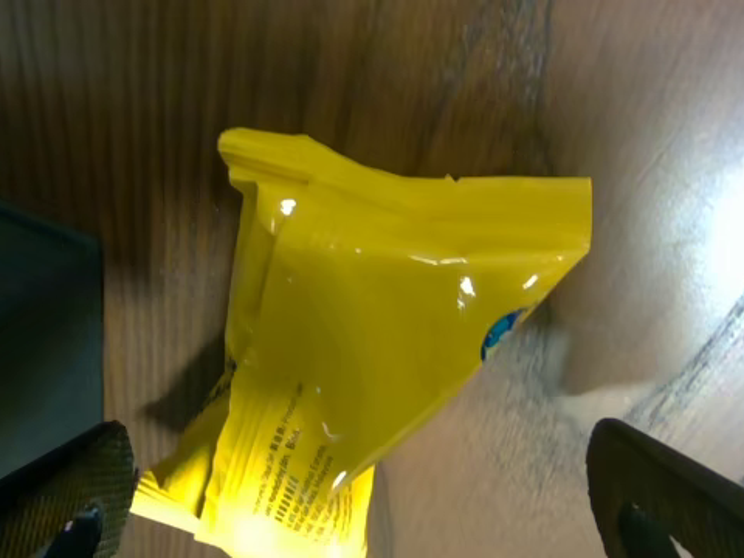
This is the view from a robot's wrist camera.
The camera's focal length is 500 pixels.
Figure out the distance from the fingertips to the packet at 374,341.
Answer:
0.029 m.
